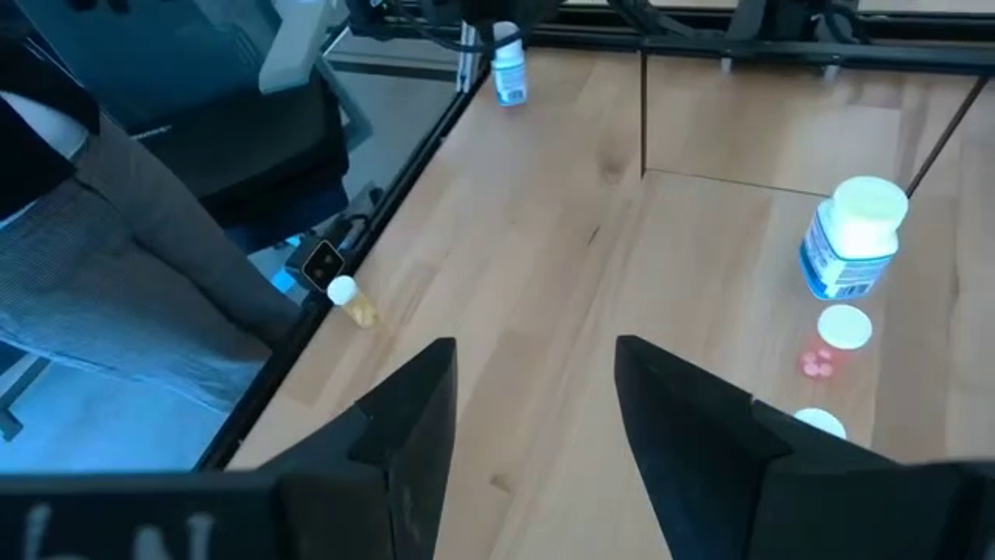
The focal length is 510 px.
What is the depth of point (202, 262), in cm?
84.0
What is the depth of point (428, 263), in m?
0.536
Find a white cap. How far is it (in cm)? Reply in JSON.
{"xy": [843, 325], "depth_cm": 29.5}
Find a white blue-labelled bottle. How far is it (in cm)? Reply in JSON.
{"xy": [851, 238], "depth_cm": 31.5}
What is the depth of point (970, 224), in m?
0.419
